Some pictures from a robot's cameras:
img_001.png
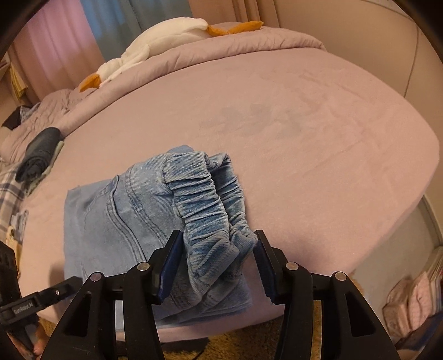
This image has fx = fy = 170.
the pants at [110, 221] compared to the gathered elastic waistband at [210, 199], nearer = gathered elastic waistband
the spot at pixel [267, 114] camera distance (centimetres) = 24
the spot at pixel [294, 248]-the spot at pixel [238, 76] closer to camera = spot at pixel [294, 248]
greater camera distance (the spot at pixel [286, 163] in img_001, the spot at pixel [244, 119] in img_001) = spot at pixel [244, 119] in img_001
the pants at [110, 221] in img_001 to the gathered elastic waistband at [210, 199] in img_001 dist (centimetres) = 10
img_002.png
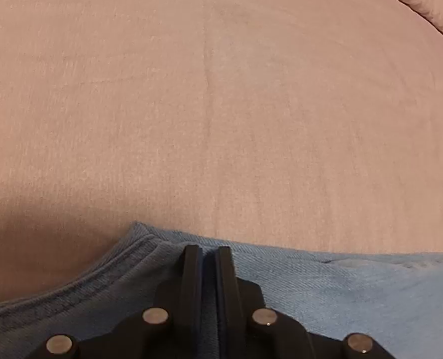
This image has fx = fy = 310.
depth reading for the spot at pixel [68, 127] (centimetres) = 12
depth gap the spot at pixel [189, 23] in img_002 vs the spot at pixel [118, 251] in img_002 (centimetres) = 7
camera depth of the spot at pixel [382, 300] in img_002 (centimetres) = 15
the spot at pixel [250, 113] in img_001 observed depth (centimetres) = 24
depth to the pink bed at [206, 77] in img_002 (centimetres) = 16
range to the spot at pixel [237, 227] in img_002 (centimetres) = 13
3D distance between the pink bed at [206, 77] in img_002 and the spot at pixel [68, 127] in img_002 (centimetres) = 8
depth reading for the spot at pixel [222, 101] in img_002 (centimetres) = 16
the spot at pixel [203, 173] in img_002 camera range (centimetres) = 14
